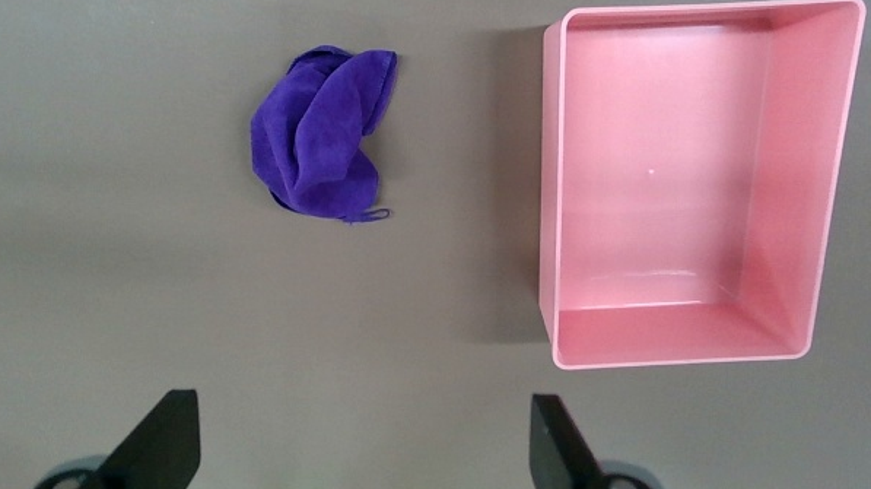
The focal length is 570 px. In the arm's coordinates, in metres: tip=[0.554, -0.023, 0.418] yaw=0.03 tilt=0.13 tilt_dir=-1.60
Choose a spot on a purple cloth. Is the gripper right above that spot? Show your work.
Purple cloth: at (331, 98)
Going straight down, the gripper lands at: (395, 158)
Offset right in the picture ~ -0.055 m
Offset up in the picture ~ 0.065 m
Picture right, in the arm's axes = (cos(yaw), sin(yaw)) = (cos(0.03), sin(0.03)) = (1.000, 0.030)
Picture up, in the arm's axes = (-sin(yaw), cos(yaw)) = (-0.030, 1.000)
Move = offset right * picture right + offset up * picture up = -0.055 * (1.000, 0.030) + 0.065 * (-0.030, 1.000) = (-0.057, 0.063) m
New position = tip + move = (0.554, -0.023) + (-0.057, 0.063) = (0.497, 0.040) m
Length of the move = sqrt((-0.057)**2 + 0.063**2) = 0.085 m
Lined up (within 0.02 m)? 0.085 >= 0.02, so no
